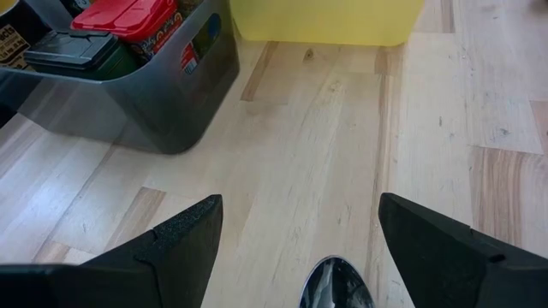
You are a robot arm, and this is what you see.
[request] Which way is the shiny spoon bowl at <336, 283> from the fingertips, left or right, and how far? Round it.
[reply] 2 cm right.
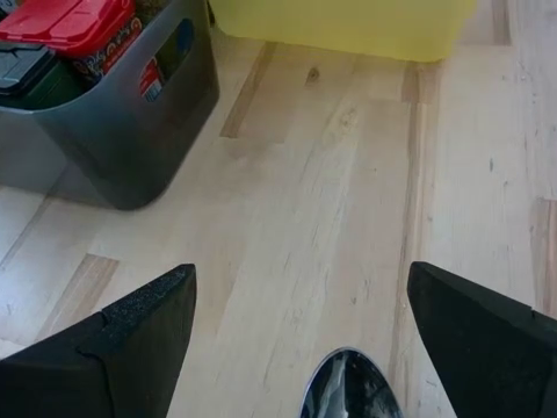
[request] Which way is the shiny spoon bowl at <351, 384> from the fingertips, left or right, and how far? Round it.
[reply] 2 cm right.
